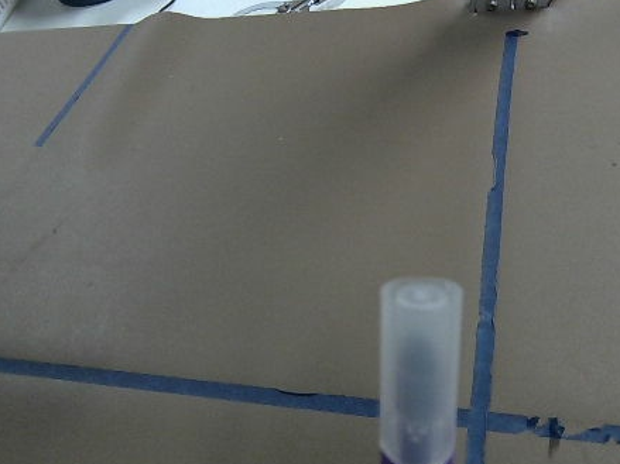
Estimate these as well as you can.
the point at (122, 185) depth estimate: 518 millimetres
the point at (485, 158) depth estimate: 442 millimetres
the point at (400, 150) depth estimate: 468 millimetres
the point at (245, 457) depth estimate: 342 millimetres
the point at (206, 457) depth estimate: 348 millimetres
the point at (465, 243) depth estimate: 398 millimetres
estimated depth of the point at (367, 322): 378 millimetres
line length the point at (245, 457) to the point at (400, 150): 237 millimetres
